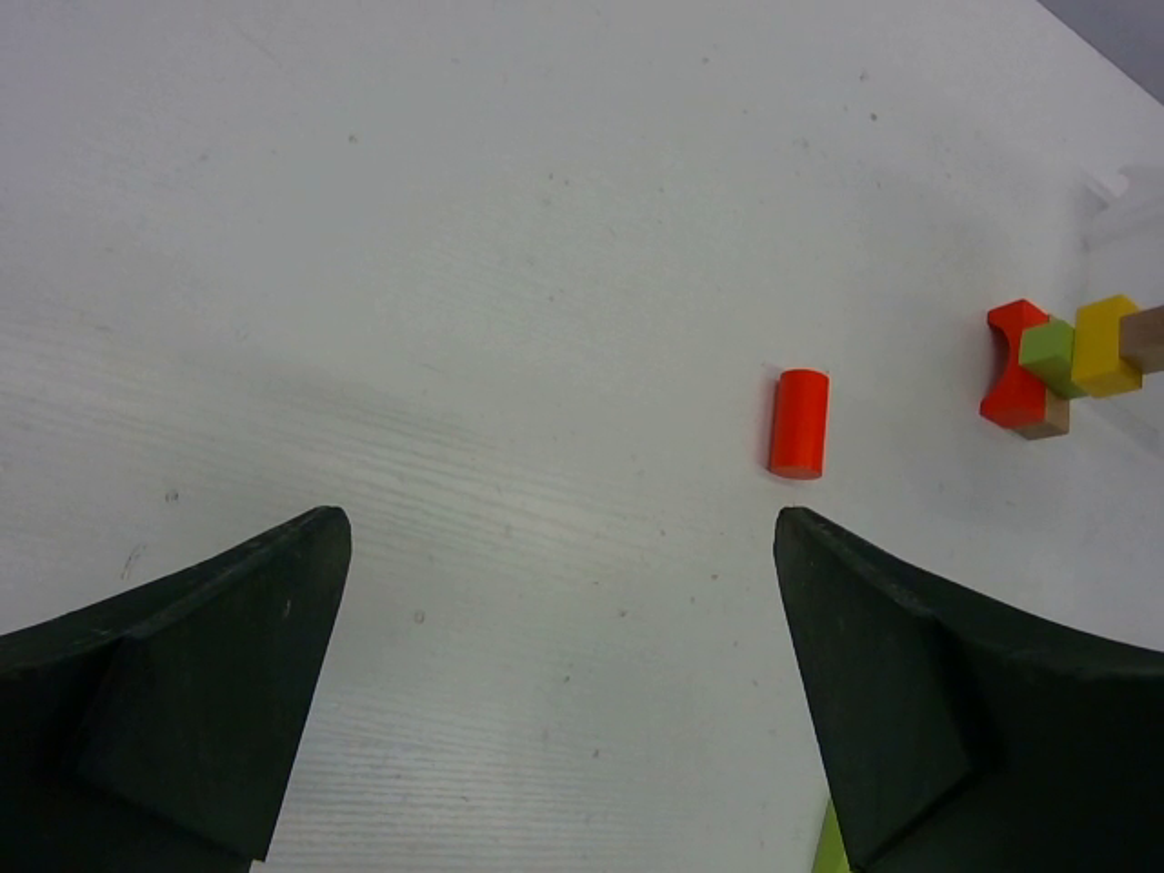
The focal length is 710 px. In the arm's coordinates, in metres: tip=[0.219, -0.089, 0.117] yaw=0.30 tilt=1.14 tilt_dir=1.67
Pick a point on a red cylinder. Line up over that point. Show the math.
Red cylinder: at (802, 390)
Where the gripper would land: (425, 588)
Offset right in the image ≈ 0.174 m
Offset up in the image ≈ 0.098 m
Image right, in the arm's axes = (cos(yaw), sin(yaw)) = (cos(0.30), sin(0.30)) = (0.955, 0.296)
Image up, in the arm's axes = (-sin(yaw), cos(yaw)) = (-0.296, 0.955)
Move = offset right · image right + offset up · image up = 0.174 · (0.955, 0.296) + 0.098 · (-0.296, 0.955) = (0.137, 0.145) m
Target = tip + move = (0.219, -0.089) + (0.137, 0.145) = (0.356, 0.056) m
Distance to move = √(0.137² + 0.145²) = 0.199 m
Already lined up (within 0.02 m)? 0.199 ≥ 0.02, so no
